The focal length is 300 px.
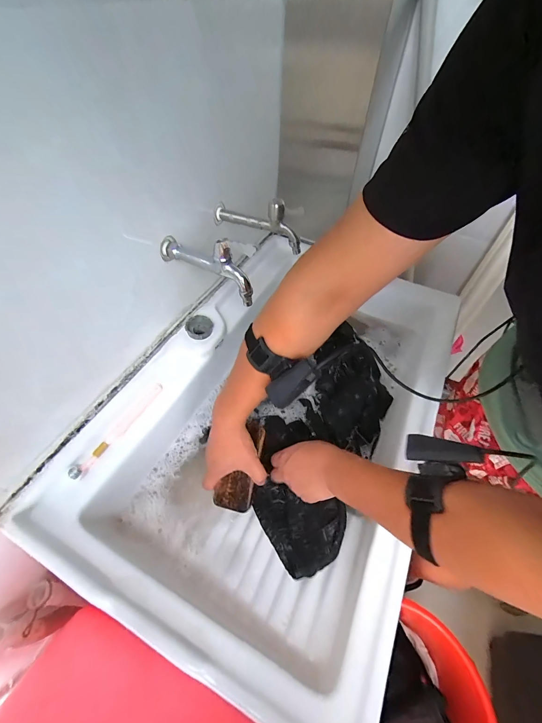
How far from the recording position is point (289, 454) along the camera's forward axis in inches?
17.18

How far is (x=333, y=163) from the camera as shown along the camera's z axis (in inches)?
41.85

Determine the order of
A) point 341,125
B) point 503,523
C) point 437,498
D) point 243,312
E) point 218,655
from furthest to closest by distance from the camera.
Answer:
1. point 341,125
2. point 243,312
3. point 218,655
4. point 437,498
5. point 503,523

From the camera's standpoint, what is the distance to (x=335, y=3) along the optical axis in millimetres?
736

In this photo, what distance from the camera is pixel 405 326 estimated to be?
0.743 metres

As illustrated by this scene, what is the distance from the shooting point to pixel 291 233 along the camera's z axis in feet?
1.789

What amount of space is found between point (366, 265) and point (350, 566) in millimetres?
410

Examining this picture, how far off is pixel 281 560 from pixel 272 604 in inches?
2.07

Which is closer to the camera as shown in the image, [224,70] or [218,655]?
[218,655]

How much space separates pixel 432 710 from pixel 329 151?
1.533 meters

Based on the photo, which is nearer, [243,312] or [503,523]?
[503,523]

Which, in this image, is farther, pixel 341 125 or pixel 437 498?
pixel 341 125

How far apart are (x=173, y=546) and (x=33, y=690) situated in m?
0.208

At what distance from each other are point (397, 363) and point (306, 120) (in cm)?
75.3

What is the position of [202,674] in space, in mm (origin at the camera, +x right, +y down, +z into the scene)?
(-75, 342, 320)

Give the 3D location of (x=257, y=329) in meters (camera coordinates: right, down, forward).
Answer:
(-0.017, -0.039, 0.379)

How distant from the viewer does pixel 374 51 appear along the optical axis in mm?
936

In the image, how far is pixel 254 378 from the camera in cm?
40.1

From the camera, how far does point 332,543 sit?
41.8cm

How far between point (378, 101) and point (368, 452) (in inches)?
31.22

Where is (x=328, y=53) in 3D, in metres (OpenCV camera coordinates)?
(0.150, -0.814, 0.812)

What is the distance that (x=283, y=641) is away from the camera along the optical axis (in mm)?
375

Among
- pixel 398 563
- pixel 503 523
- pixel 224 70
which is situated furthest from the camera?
pixel 224 70
